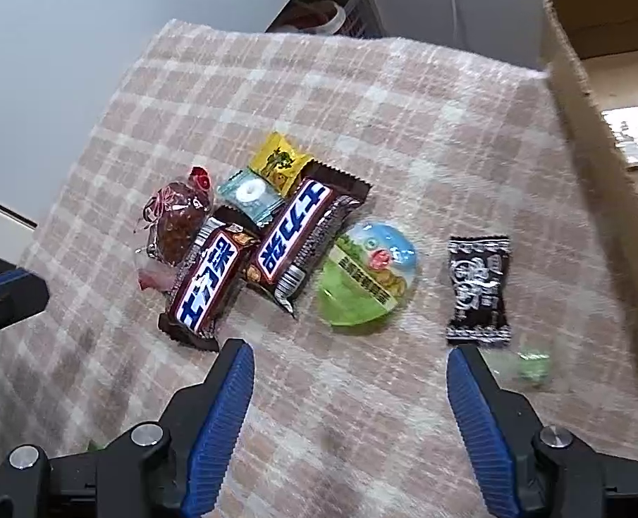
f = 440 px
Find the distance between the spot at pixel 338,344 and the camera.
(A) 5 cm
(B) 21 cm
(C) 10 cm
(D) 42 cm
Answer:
(B) 21 cm
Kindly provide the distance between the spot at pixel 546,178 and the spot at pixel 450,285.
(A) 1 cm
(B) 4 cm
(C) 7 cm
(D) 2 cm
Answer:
(C) 7 cm
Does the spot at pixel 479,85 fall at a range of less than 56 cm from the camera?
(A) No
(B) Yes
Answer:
(B) Yes
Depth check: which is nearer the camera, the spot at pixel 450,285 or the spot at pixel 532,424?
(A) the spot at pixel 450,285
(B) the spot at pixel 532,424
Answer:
(B) the spot at pixel 532,424
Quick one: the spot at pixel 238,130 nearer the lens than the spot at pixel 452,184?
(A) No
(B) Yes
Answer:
(A) No
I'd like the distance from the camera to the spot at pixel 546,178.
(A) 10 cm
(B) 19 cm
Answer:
(B) 19 cm
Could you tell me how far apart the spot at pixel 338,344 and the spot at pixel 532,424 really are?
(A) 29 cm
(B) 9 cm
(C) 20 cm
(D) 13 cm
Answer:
(D) 13 cm
